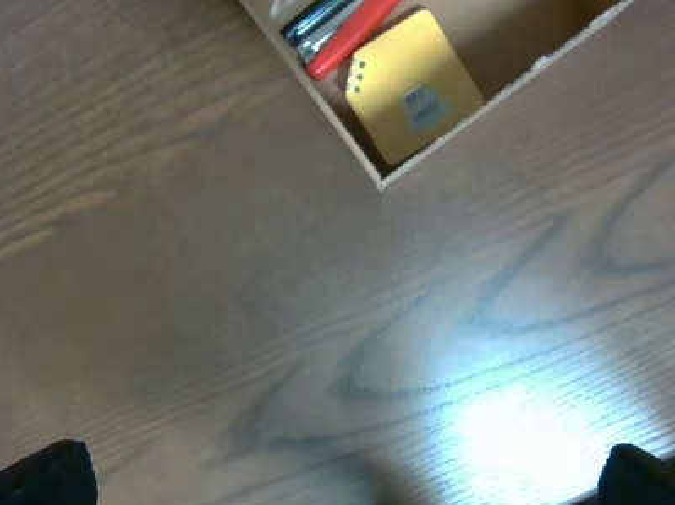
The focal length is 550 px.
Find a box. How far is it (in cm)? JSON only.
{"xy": [515, 16], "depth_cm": 38.0}
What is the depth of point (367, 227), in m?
0.406
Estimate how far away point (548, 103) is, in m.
0.385
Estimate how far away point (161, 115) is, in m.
0.408
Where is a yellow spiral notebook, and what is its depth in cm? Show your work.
Pixel: (413, 93)
Opposite edges: (375, 37), (439, 135)
Size in pixels = √((439 - 375)² + (135 - 37)²) = 117 px
Actual size ≈ 8.0 cm
Depth = focal length · actual size / size in pixels = 550 · 8.0 / 117 = 37.6 cm
